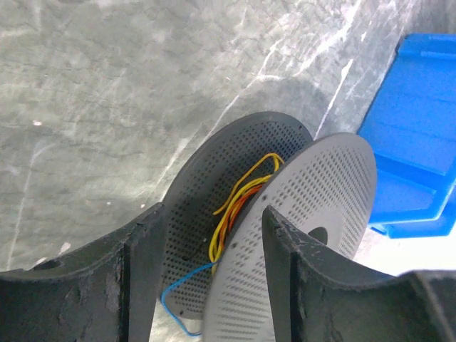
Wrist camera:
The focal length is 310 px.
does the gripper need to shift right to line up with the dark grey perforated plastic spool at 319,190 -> yes
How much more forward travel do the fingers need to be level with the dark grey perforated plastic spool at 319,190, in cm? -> 4.0
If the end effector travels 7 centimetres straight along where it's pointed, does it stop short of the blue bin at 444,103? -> yes
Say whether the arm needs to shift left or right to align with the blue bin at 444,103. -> right
